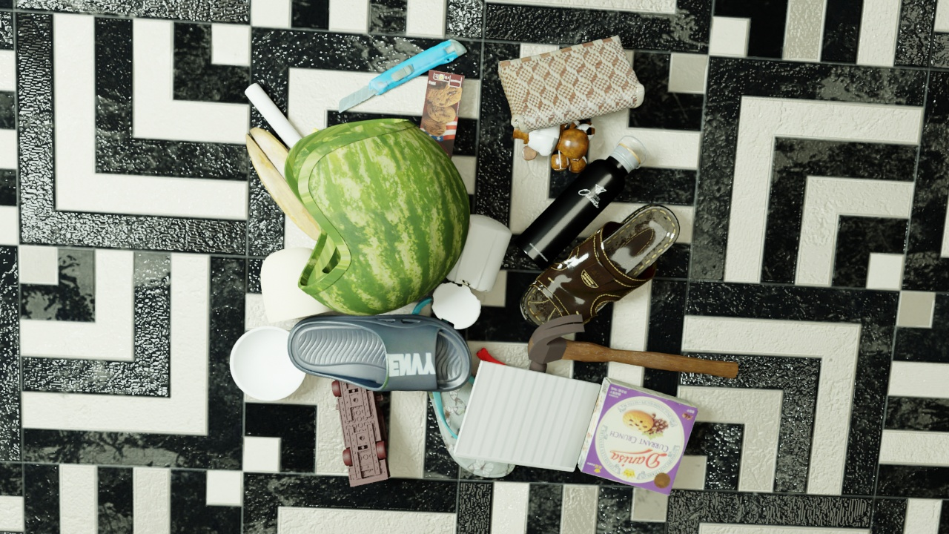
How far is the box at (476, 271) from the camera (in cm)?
98.3
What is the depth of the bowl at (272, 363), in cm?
101.2
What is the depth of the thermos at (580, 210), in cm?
98.9
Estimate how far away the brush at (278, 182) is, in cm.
98.3
